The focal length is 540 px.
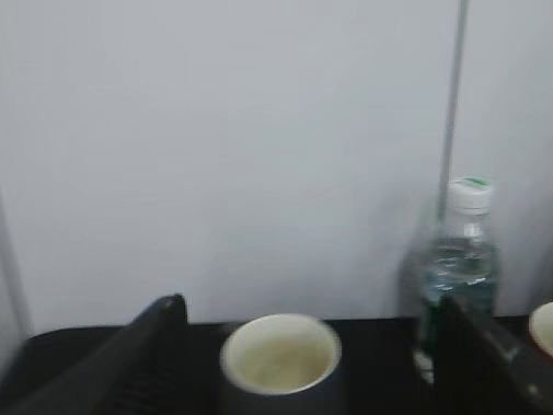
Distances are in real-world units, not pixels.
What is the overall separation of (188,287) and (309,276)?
0.116 meters

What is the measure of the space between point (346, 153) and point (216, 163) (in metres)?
0.115

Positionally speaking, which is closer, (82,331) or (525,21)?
(525,21)

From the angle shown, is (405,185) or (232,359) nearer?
(232,359)

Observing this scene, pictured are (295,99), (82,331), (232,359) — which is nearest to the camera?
(232,359)

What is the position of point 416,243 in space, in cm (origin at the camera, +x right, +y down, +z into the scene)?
(13.1, 3.4, 49.9)

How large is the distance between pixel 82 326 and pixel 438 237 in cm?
35.1

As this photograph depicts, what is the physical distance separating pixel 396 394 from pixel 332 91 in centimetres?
25.2

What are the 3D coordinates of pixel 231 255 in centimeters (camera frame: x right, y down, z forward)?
(-4.2, 4.5, 51.1)

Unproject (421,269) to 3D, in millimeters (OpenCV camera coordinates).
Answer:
(118, 51, 439)

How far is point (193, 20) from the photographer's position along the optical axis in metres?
0.426

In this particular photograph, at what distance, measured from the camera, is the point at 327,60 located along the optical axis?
0.435 meters

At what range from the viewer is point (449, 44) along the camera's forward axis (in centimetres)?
42.7

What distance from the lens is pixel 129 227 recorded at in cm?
50.2

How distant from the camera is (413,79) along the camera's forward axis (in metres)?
0.439

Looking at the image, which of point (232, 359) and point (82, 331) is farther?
point (82, 331)

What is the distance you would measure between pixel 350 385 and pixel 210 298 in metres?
0.160

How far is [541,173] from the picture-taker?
468 mm

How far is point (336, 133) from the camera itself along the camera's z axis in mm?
459

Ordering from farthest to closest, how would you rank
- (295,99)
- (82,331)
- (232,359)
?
(82,331), (295,99), (232,359)

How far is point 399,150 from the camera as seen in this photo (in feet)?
1.519

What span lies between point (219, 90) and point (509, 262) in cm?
31.1

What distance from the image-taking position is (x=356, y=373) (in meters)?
0.460
